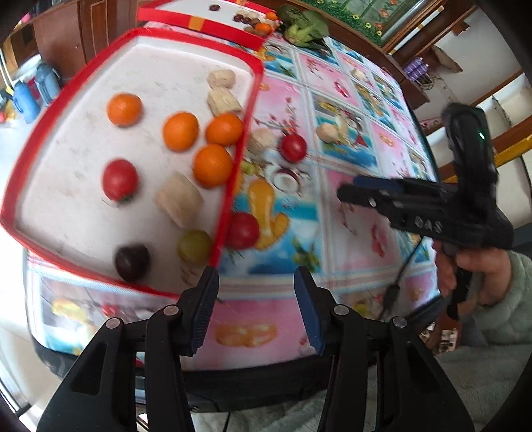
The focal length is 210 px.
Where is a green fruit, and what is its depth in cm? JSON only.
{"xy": [194, 246], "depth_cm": 14.1}
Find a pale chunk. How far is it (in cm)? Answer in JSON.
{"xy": [261, 141], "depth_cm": 19.0}
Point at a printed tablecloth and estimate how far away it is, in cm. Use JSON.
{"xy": [349, 232], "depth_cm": 22.7}
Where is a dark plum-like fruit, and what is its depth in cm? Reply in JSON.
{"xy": [131, 262], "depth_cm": 12.0}
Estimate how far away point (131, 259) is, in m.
0.121
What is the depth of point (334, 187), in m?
0.238
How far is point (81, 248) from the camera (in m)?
0.118
